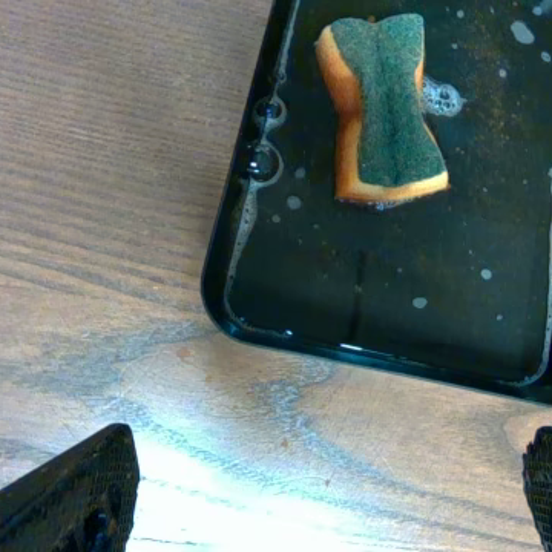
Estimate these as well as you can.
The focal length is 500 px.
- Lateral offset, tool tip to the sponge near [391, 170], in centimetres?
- Right by 2.9 cm.
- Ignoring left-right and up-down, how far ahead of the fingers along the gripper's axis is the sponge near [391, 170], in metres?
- Approx. 0.165 m.
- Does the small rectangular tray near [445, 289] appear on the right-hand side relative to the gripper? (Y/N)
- Y.
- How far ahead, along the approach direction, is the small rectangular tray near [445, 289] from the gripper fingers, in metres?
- Approx. 0.159 m.
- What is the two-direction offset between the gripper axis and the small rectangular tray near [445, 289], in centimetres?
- Right by 5.9 cm; down by 4.7 cm.
